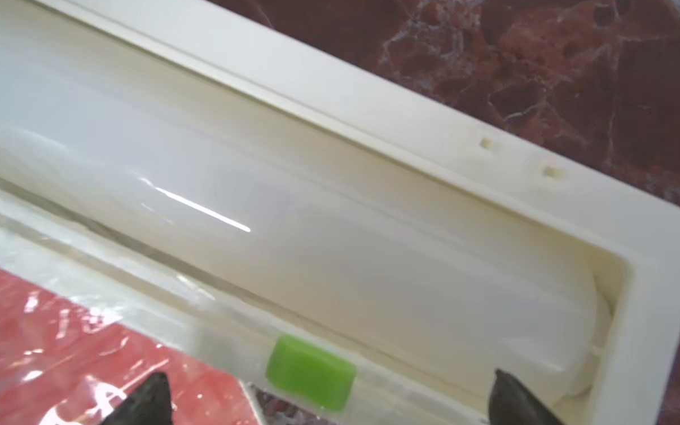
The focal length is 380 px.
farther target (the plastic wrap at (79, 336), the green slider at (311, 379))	the plastic wrap
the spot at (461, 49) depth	19.1cm
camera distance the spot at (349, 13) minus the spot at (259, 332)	8.0cm
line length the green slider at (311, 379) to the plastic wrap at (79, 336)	12.1cm
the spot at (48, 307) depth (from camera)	16.4cm
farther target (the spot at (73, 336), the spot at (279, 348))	the spot at (73, 336)
